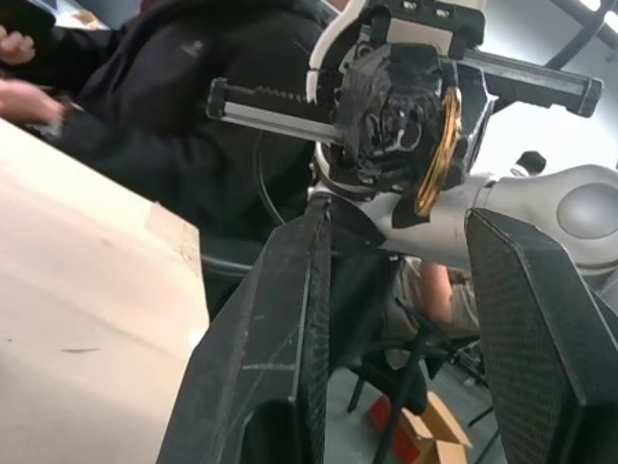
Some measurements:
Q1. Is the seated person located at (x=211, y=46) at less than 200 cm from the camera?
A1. yes

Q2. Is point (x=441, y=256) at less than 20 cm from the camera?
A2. no

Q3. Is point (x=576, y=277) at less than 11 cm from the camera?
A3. yes

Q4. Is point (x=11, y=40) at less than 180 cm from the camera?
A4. yes

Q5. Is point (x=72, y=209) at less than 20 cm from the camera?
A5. no

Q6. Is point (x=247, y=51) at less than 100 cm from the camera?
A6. yes

